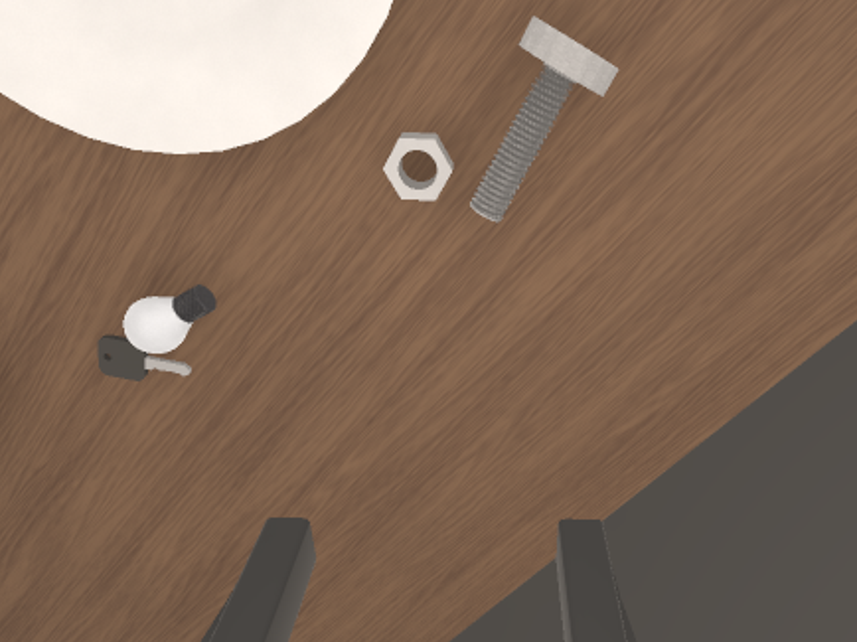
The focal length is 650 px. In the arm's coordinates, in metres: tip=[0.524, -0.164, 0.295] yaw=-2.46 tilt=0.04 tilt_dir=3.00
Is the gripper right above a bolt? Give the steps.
Bolt: pixel (538, 111)
Spot straight below the gripper: (465, 182)
Error right in the picture ≈ 0.030 m
Error up in the picture ≈ 0.034 m
Picture right, in the arm's axes = (cos(yaw), sin(yaw)) = (cos(-2.46), sin(-2.46)) = (-0.777, -0.630)
Picture up, in the arm's axes = (-sin(yaw), cos(yaw)) = (0.630, -0.777)
Move = error right * picture right + error up * picture up = 0.030 * (-0.777, -0.630) + 0.034 * (0.630, -0.777) = (-0.002, -0.045) m
Goal = tip + move = (0.524, -0.164) + (-0.002, -0.045) = (0.522, -0.209) m
Length of the move = sqrt((-0.002)^2 + (-0.045)^2) = 0.045 m
Lined up (within 0.02 m)? 0.045 >= 0.02, so no
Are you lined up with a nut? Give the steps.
Nut: pixel (409, 184)
Spot straight below the gripper: (465, 182)
Error right in the picture ≈ -0.024 m
Error up in the picture ≈ 0.002 m
Picture right, in the arm's axes = (cos(yaw), sin(yaw)) = (cos(-2.46), sin(-2.46)) = (-0.777, -0.630)
Picture up, in the arm's axes = (-sin(yaw), cos(yaw)) = (0.630, -0.777)
Move = error right * picture right + error up * picture up = -0.024 * (-0.777, -0.630) + 0.002 * (0.630, -0.777) = (0.020, 0.014) m
Goal = tip + move = (0.524, -0.164) + (0.020, 0.014) = (0.544, -0.150) m
Length of the move = sqrt(0.020^2 + 0.014^2) = 0.024 m
Lined up (within 0.02 m)? 0.024 >= 0.02, so no
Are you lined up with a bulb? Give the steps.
Bulb: pixel (166, 319)
Spot straight below the gripper: (465, 182)
Error right in the picture ≈ -0.139 m
Error up in the picture ≈ -0.056 m
Picture right, in the arm's axes = (cos(yaw), sin(yaw)) = (cos(-2.46), sin(-2.46)) = (-0.777, -0.630)
Picture up, in the arm's axes = (-sin(yaw), cos(yaw)) = (0.630, -0.777)
Move = error right * picture right + error up * picture up = -0.139 * (-0.777, -0.630) + (-0.056) * (0.630, -0.777) = (0.073, 0.131) m
Goal = tip + move = (0.524, -0.164) + (0.073, 0.131) = (0.597, -0.033) m
Length of the move = sqrt(0.073^2 + 0.131^2) = 0.150 m
Lined up (within 0.02 m)? 0.150 >= 0.02, so no
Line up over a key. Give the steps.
Key: pixel (131, 360)
Spot straight below the gripper: (465, 182)
Error right in the picture ≈ -0.173 m
Error up in the picture ≈ -0.088 m
Picture right, in the arm's axes = (cos(yaw), sin(yaw)) = (cos(-2.46), sin(-2.46)) = (-0.777, -0.630)
Picture up, in the arm's axes = (-sin(yaw), cos(yaw)) = (0.630, -0.777)
Move = error right * picture right + error up * picture up = -0.173 * (-0.777, -0.630) + (-0.088) * (0.630, -0.777) = (0.079, 0.177) m
Goal = tip + move = (0.524, -0.164) + (0.079, 0.177) = (0.603, 0.013) m
Length of the move = sqrt(0.079^2 + 0.177^2) = 0.194 m
Lined up before moving (within 0.02 m)? 0.194 >= 0.02, so no
